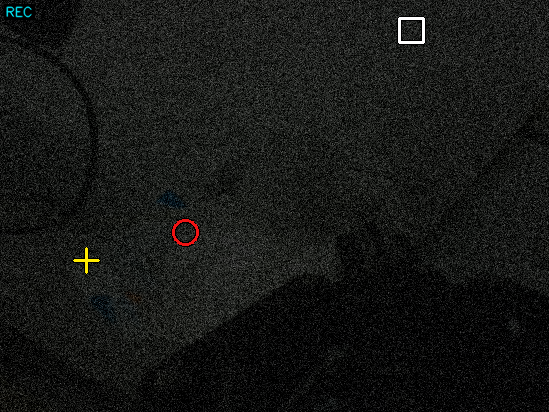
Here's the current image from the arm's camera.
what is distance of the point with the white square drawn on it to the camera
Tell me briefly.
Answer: It's 0.411 m away.
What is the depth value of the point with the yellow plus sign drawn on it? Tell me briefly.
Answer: Approximately 0.580 m.
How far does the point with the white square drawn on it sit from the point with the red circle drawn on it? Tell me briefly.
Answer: Roughly 0.304 m in a straight line.
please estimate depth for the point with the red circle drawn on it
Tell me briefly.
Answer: Around 0.278 m.
